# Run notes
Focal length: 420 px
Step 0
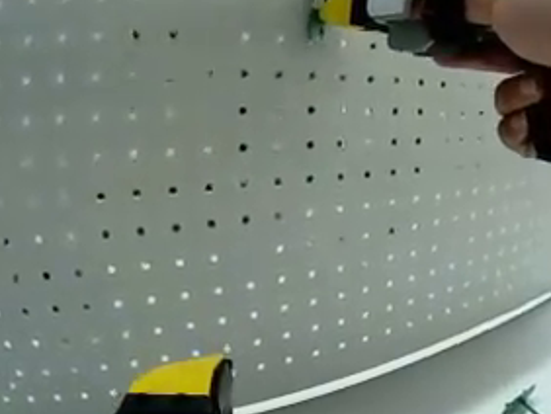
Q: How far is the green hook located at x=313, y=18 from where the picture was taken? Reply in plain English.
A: The camera sees the green hook located at x=313, y=18 at a depth of 281 mm.
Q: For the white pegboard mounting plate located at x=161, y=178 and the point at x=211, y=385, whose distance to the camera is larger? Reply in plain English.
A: When the white pegboard mounting plate located at x=161, y=178 and the point at x=211, y=385 are compared by camera distance, the farther is the white pegboard mounting plate located at x=161, y=178.
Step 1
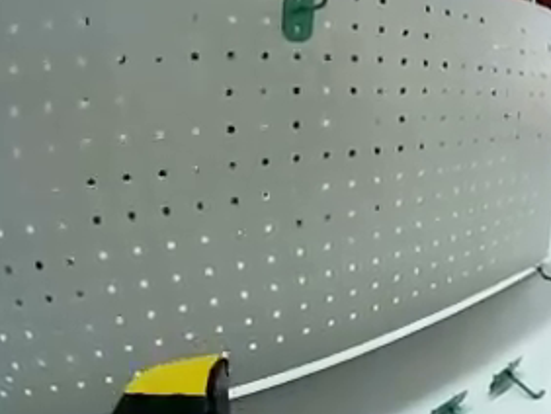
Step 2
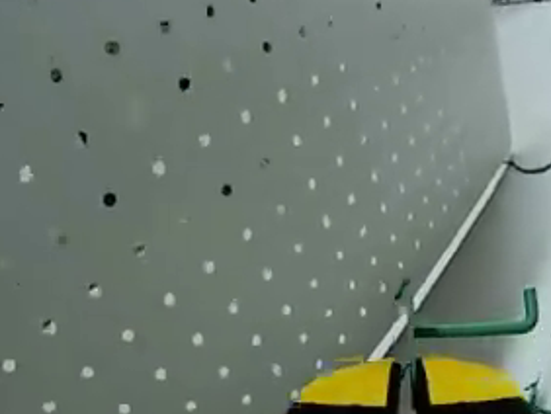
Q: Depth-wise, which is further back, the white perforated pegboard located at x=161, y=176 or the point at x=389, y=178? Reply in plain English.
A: Comparing the point at x=389, y=178 and the white perforated pegboard located at x=161, y=176, the more distant object is the point at x=389, y=178.
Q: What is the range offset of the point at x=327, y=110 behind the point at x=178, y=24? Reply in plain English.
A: The point at x=327, y=110 sits deeper in the scene than the point at x=178, y=24, by 66 mm.
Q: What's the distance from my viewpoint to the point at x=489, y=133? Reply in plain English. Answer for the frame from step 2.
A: The distance between the lens and the point at x=489, y=133 is 396 mm.
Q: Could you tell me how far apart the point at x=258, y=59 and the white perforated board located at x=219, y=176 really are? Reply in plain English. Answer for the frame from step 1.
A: Straight-line distance, the point at x=258, y=59 to the white perforated board located at x=219, y=176: 87 mm.
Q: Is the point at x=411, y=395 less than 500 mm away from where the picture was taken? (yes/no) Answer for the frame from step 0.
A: Yes
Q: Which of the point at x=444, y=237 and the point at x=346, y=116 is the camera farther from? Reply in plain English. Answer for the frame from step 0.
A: From the camera's viewpoint, the farther of the point at x=444, y=237 and the point at x=346, y=116 is the point at x=444, y=237.
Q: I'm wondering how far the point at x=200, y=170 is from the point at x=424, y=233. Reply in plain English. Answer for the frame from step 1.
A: From the point at x=424, y=233 to the point at x=200, y=170 it is 231 mm.
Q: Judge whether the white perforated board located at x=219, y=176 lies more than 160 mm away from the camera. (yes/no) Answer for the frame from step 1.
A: Yes
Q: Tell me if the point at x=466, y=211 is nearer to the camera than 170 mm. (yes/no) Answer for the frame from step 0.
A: No
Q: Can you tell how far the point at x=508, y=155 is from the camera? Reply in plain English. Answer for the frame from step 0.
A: The point at x=508, y=155 appears at a camera distance of 383 mm.
